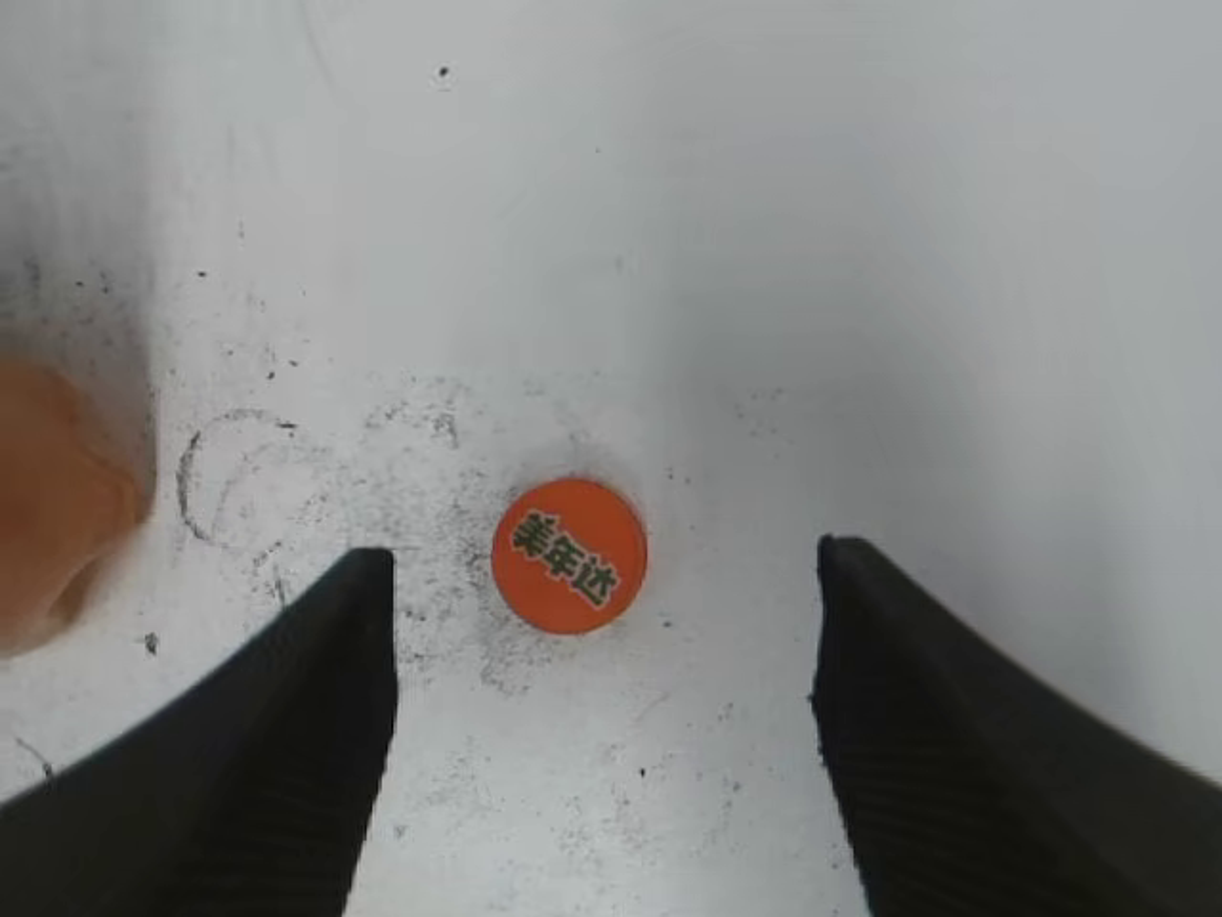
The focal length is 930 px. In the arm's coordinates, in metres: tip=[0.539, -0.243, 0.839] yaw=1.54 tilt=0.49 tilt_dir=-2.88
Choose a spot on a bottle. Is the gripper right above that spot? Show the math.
Bottle: pixel (58, 505)
Spot straight below the gripper: (645, 570)
Offset right in the picture ≈ -0.103 m
Offset up in the picture ≈ 0.013 m
Picture right, in the arm's axes = (cos(yaw), sin(yaw)) = (cos(1.54), sin(1.54)) = (0.031, 1.000)
Picture up, in the arm's axes = (-sin(yaw), cos(yaw)) = (-1.000, 0.031)
Move = offset right * picture right + offset up * picture up = -0.103 * (0.031, 1.000) + 0.013 * (-1.000, 0.031) = (-0.016, -0.103) m
Goal = tip + move = (0.539, -0.243) + (-0.016, -0.103) = (0.523, -0.346) m
Length of the move = sqrt((-0.016)^2 + (-0.103)^2) = 0.104 m
Lined up (within 0.02 m)? 0.104 >= 0.02, so no
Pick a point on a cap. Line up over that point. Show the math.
Cap: pixel (569, 554)
Spot straight below the gripper: (645, 570)
Offset right in the picture ≈ -0.013 m
Offset up in the picture ≈ 0.003 m
Picture right, in the arm's axes = (cos(yaw), sin(yaw)) = (cos(1.54), sin(1.54)) = (0.031, 1.000)
Picture up, in the arm's axes = (-sin(yaw), cos(yaw)) = (-1.000, 0.031)
Move = offset right * picture right + offset up * picture up = -0.013 * (0.031, 1.000) + 0.003 * (-1.000, 0.031) = (-0.003, -0.013) m
Goal = tip + move = (0.539, -0.243) + (-0.003, -0.013) = (0.536, -0.256) m
Length of the move = sqrt((-0.003)^2 + (-0.013)^2) = 0.013 m
Lined up already (within 0.02 m)? 0.013 < 0.02, so yes
